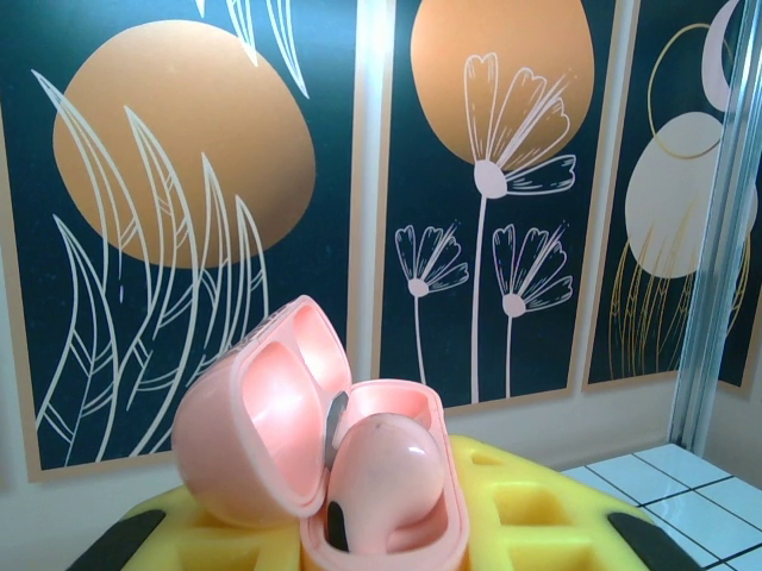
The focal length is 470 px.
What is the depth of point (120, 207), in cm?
43.2
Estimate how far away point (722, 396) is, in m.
0.772
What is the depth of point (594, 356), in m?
0.713
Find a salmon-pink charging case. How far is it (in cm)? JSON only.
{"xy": [268, 386], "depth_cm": 6.9}
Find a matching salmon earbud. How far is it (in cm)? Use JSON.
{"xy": [387, 472], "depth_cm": 5.8}
